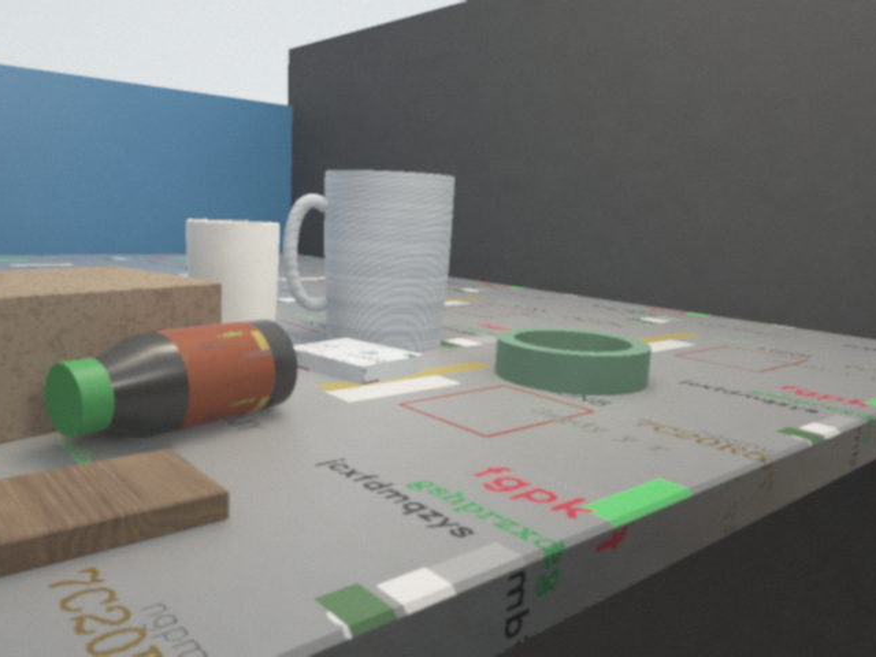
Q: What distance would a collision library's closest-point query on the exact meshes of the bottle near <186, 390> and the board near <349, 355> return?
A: 2.7 inches.
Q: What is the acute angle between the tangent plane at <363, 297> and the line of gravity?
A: 3 degrees.
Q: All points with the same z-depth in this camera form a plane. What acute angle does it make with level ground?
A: 81 degrees.
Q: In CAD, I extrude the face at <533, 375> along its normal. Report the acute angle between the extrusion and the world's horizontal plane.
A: 0 degrees.
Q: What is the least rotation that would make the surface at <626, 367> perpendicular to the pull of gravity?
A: 90 degrees.
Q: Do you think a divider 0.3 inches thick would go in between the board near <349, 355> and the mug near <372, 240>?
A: Yes.
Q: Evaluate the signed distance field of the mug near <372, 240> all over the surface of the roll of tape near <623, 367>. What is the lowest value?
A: 2.4 inches.
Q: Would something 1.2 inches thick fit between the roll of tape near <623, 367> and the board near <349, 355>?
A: Yes.
